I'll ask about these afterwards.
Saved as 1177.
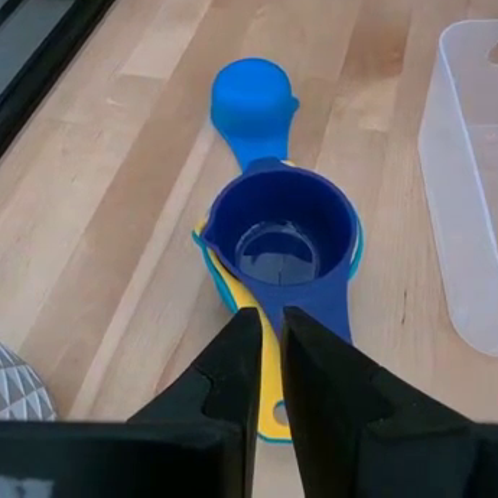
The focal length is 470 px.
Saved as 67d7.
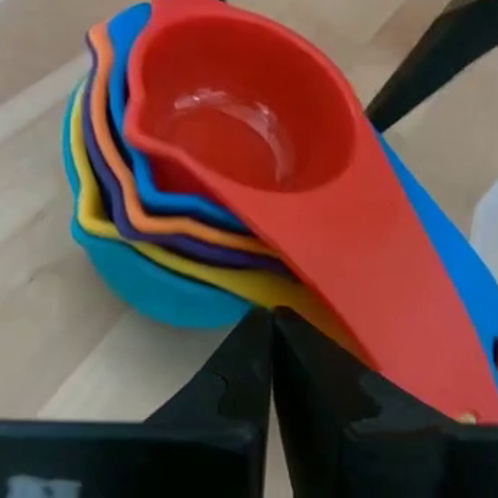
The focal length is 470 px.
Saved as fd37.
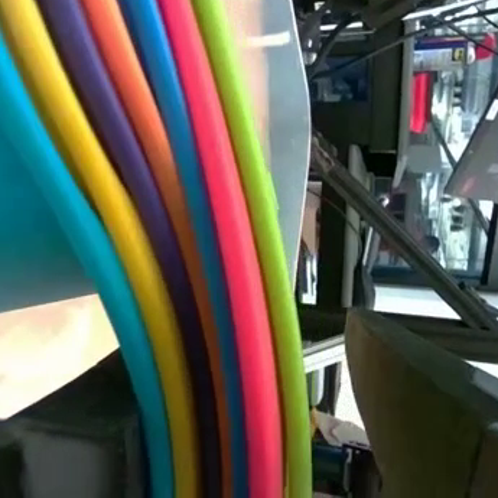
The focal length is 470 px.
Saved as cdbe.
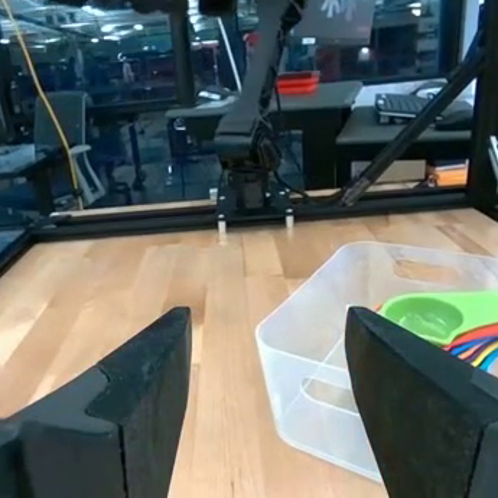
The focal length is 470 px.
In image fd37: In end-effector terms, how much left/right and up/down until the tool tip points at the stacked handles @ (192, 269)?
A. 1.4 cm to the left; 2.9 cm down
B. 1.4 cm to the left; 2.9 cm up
B
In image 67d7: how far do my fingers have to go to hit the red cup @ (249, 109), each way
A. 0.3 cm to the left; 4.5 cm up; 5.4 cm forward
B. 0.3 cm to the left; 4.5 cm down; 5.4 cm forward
A
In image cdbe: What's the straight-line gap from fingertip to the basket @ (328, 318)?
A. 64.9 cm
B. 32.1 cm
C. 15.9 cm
B
